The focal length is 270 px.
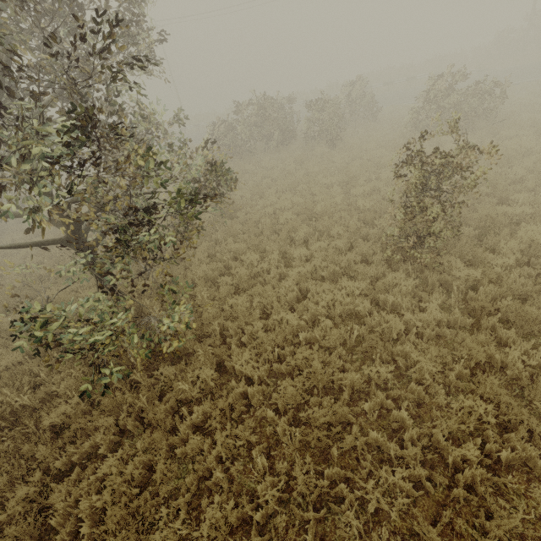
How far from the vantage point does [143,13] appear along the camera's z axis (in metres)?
6.64

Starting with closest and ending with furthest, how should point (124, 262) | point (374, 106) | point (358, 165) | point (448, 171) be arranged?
point (124, 262) < point (448, 171) < point (358, 165) < point (374, 106)

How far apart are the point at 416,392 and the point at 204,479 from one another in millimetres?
3670

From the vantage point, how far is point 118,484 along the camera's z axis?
13.4 feet

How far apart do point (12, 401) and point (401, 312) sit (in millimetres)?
8198

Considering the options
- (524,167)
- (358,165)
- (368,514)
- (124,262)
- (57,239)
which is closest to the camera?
(368,514)

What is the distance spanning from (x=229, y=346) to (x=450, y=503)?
4.50 meters

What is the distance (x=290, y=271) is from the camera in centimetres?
701

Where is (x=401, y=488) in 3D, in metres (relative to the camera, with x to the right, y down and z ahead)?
(1.70, 2.82, 3.51)

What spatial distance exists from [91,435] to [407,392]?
19.0ft

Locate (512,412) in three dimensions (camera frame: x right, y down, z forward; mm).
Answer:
(3482, 2035, 3889)

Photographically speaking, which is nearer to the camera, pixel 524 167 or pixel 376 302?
pixel 376 302

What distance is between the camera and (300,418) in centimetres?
447

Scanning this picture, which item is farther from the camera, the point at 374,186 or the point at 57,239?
the point at 374,186

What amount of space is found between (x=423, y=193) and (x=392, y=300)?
95.3 inches

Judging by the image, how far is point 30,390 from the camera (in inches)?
230

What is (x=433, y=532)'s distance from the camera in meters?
2.95

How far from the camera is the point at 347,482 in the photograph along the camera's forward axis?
12.7 ft

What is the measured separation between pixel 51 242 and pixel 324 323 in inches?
264

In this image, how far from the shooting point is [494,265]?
20.3 ft

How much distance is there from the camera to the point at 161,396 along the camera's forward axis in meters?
5.63

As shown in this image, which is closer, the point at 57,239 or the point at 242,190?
the point at 57,239

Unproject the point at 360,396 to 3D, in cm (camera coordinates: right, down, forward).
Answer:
(159, 222, 478)
